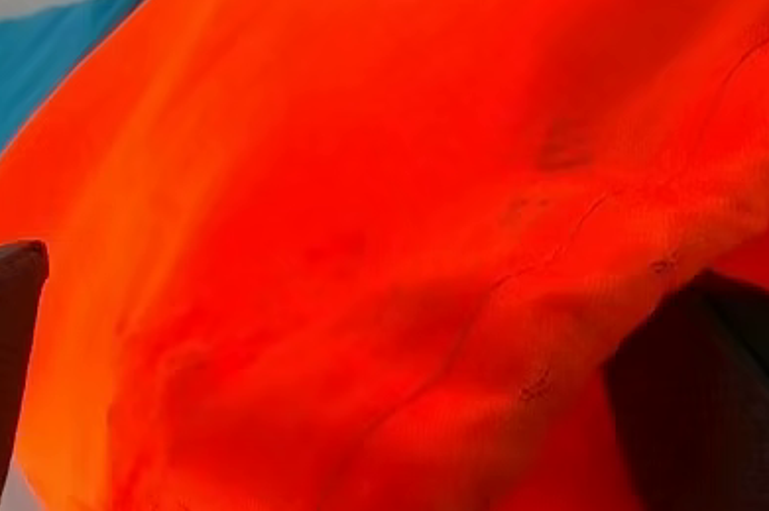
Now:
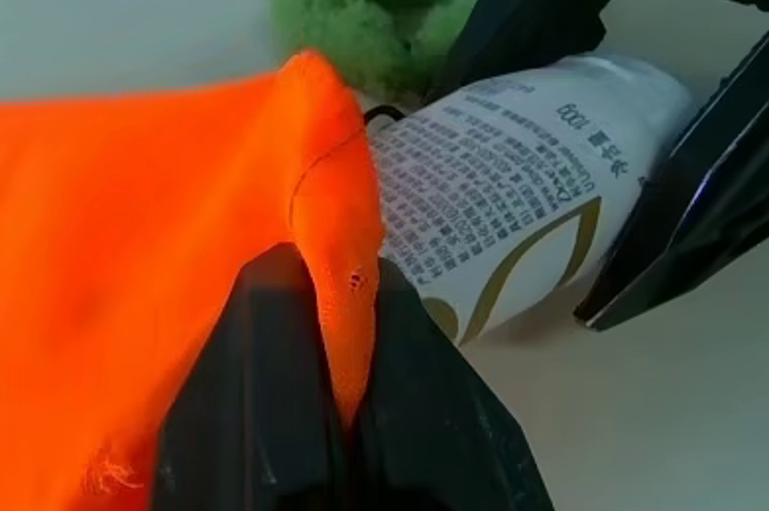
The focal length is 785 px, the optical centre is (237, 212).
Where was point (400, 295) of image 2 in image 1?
on the gripper
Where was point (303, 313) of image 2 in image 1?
on the gripper
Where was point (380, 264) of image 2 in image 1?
on the gripper
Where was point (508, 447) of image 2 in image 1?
on the gripper
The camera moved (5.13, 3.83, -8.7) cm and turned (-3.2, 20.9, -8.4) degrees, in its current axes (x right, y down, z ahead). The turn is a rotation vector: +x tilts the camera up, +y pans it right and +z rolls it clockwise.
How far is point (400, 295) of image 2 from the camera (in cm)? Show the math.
Same point in image 1: it moves with the camera, so can't triangulate
Depth ≈ 7.5 cm
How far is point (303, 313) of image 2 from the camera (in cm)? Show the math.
Same point in image 1: it moves with the camera, so can't triangulate
Depth ≈ 7.2 cm
